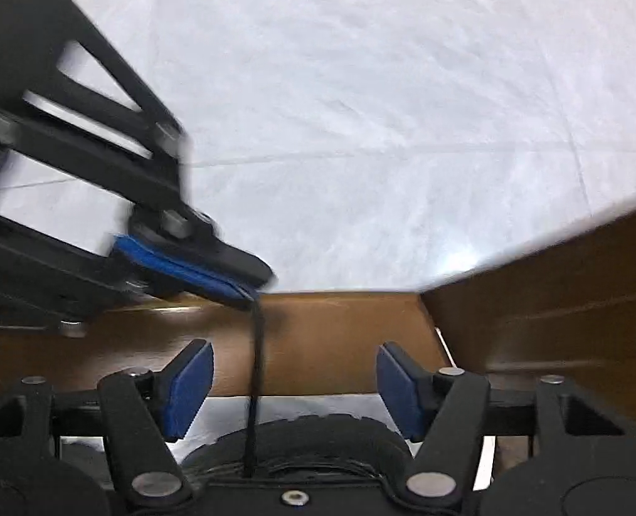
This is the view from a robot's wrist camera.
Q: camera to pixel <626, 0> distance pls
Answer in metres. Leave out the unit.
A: 0.965
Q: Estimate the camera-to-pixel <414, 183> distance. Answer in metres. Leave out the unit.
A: 0.767
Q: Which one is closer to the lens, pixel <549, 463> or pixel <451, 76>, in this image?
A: pixel <549, 463>
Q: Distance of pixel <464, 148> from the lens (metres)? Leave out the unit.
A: 0.798
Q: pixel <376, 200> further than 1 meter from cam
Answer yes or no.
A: no
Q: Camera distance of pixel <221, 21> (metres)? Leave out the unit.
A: 0.771
